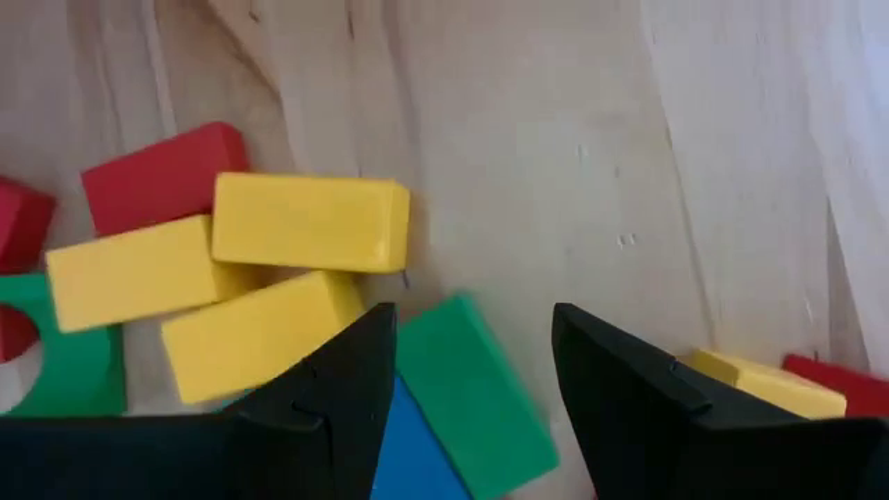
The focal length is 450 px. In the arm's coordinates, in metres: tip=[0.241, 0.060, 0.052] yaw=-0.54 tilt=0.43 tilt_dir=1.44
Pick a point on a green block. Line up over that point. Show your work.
Green block: at (454, 368)
Going straight down, the gripper lands at: (500, 307)
Error right in the picture ≈ -0.013 m
Error up in the picture ≈ -0.017 m
Picture right, in the arm's axes = (cos(yaw), sin(yaw)) = (cos(-0.54), sin(-0.54)) = (0.858, -0.514)
Picture up, in the arm's axes = (-sin(yaw), cos(yaw)) = (0.514, 0.858)
Move = error right * picture right + error up * picture up = -0.013 * (0.858, -0.514) + (-0.017) * (0.514, 0.858) = (-0.020, -0.008) m
Goal = tip + move = (0.241, 0.060) + (-0.020, -0.008) = (0.221, 0.052) m
Distance to move = sqrt((-0.020)^2 + (-0.008)^2) = 0.022 m
Lined up to begin with (within 0.02 m)? 0.022 >= 0.02, so no
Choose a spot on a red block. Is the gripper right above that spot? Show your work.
Red block: at (149, 188)
Going straight down, the gripper lands at: (500, 307)
Error right in the picture ≈ -0.127 m
Error up in the picture ≈ 0.043 m
Picture right, in the arm's axes = (cos(yaw), sin(yaw)) = (cos(-0.54), sin(-0.54)) = (0.858, -0.514)
Picture up, in the arm's axes = (-sin(yaw), cos(yaw)) = (0.514, 0.858)
Move = error right * picture right + error up * picture up = -0.127 * (0.858, -0.514) + 0.043 * (0.514, 0.858) = (-0.087, 0.102) m
Goal = tip + move = (0.241, 0.060) + (-0.087, 0.102) = (0.154, 0.162) m
Distance to move = sqrt((-0.087)^2 + 0.102^2) = 0.134 m
Lined up (within 0.02 m)? 0.134 >= 0.02, so no
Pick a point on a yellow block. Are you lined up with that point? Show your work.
Yellow block: at (316, 222)
Going straight down, the gripper lands at: (500, 307)
Error right in the picture ≈ -0.056 m
Error up in the picture ≈ 0.028 m
Picture right, in the arm's axes = (cos(yaw), sin(yaw)) = (cos(-0.54), sin(-0.54)) = (0.858, -0.514)
Picture up, in the arm's axes = (-sin(yaw), cos(yaw)) = (0.514, 0.858)
Move = error right * picture right + error up * picture up = -0.056 * (0.858, -0.514) + 0.028 * (0.514, 0.858) = (-0.034, 0.053) m
Goal = tip + move = (0.241, 0.060) + (-0.034, 0.053) = (0.207, 0.113) m
Distance to move = sqrt((-0.034)^2 + 0.053^2) = 0.063 m
Lined up (within 0.02 m)? 0.063 >= 0.02, so no
